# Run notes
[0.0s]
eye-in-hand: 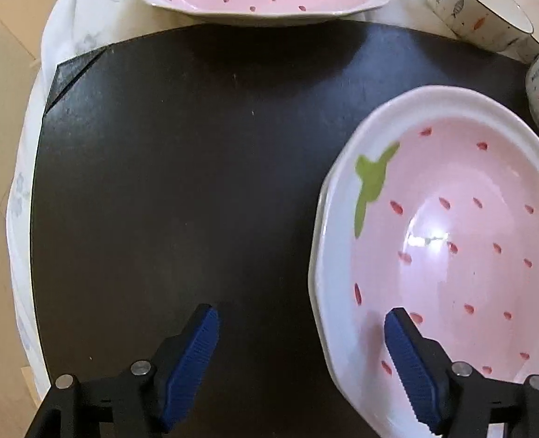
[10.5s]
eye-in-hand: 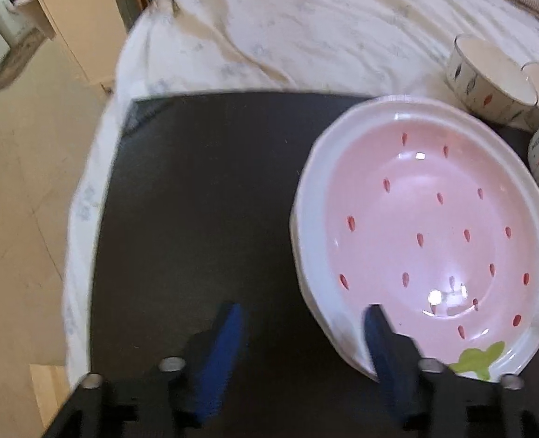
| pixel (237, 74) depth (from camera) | 10 inches |
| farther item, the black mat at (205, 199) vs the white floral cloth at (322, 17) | The white floral cloth |
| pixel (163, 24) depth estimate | 11 inches |
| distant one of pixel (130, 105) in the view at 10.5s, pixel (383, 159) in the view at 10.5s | Pixel (130, 105) in the view at 10.5s |
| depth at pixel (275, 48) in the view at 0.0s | 6 inches |
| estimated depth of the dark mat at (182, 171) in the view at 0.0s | 6 inches |
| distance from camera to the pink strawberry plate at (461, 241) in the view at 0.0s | 5 inches |
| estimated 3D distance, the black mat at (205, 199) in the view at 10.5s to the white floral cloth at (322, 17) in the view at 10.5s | 11 inches |
